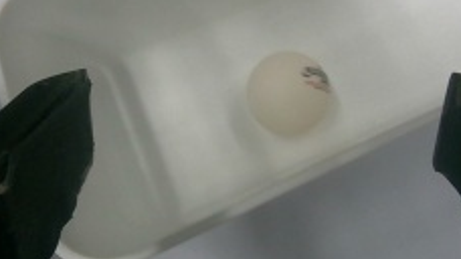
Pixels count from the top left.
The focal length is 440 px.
In the real world, how wide is the small white printed ping-pong ball at (290, 96) in cm?
=> 4.4 centimeters
